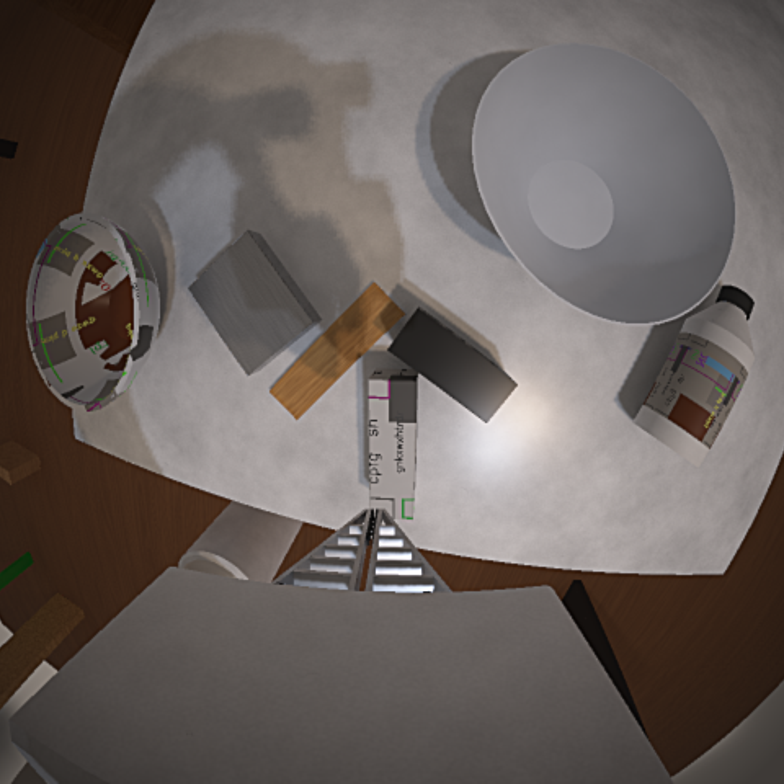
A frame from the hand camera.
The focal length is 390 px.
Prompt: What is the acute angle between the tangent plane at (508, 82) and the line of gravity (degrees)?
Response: ~20 degrees.

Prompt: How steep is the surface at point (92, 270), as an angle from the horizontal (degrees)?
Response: ~51 degrees.

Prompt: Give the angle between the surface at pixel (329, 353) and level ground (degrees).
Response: ~0 degrees.

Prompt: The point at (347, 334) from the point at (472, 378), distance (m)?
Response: ~0.092 m.

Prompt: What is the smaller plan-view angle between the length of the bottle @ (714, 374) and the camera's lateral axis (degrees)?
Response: ~64 degrees.

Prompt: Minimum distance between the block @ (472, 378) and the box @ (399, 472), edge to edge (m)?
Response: ~0.005 m.

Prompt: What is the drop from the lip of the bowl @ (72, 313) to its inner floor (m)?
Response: ~0.066 m.

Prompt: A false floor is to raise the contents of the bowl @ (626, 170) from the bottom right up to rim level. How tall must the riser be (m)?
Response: ~0.081 m.

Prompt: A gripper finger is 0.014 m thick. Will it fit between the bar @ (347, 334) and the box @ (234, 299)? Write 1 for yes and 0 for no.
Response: 0

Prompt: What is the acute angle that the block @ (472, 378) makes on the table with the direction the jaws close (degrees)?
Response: ~35 degrees.

